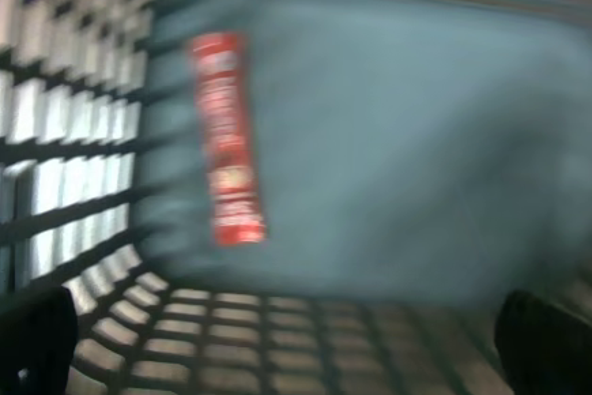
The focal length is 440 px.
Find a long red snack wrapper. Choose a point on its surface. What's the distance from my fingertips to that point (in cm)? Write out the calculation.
Where the fingertips would meet: pixel (279, 314), depth ~ 9.5 cm
Long red snack wrapper: pixel (218, 48), depth ~ 32.6 cm
Ahead = object depth - fingertip depth = 32.6 - 9.5 = 23.1 cm
Right of the fingertips ~ -4.7 cm
Down from the fingertips ~ -11.4 cm
Straight-line distance = sqrt(ahead**2 + right**2 + down**2) = sqrt(23.1**2 + (-4.7)**2 + (-11.4)**2) = 26.2 cm
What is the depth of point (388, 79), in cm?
34.1
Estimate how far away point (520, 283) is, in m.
0.35
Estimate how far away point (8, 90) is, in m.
0.18
